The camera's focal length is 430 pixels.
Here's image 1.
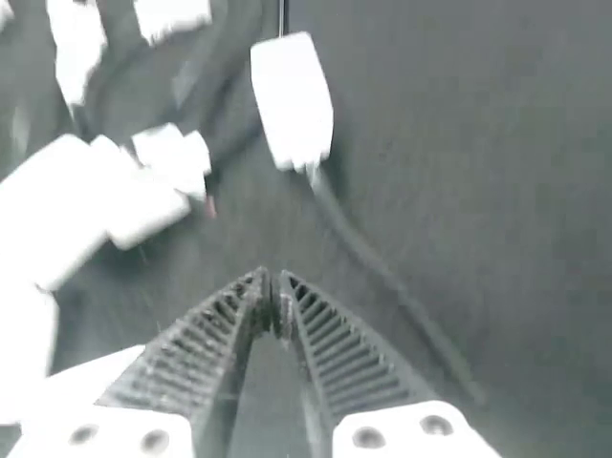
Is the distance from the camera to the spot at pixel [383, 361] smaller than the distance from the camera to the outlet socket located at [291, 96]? Yes
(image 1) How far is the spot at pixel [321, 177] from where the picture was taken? 22.3 centimetres
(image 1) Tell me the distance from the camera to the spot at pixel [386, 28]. 25.6 centimetres
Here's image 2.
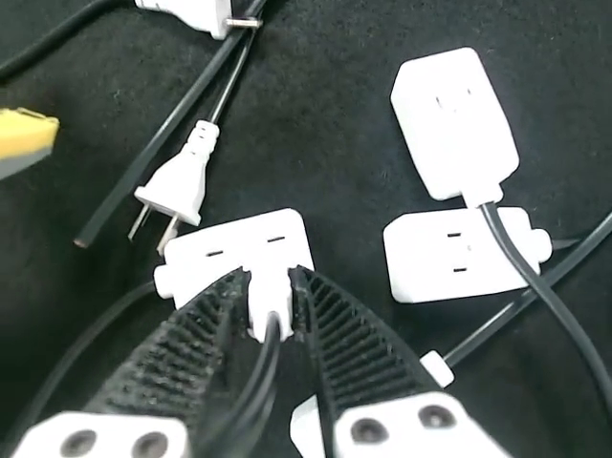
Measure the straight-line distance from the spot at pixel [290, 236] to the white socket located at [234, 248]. 2.0 centimetres
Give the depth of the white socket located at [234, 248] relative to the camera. 15.4 centimetres
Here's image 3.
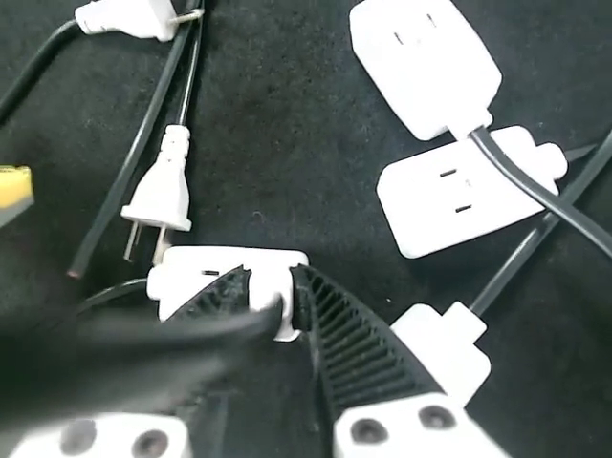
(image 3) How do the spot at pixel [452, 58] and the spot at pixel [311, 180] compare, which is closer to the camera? The spot at pixel [452, 58]
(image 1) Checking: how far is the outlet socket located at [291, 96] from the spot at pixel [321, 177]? 4.3 centimetres
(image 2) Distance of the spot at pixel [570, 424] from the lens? 15.8 centimetres
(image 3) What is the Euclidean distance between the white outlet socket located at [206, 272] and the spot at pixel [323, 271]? 4.1 centimetres
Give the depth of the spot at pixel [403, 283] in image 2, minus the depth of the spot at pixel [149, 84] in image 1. -9.5 centimetres
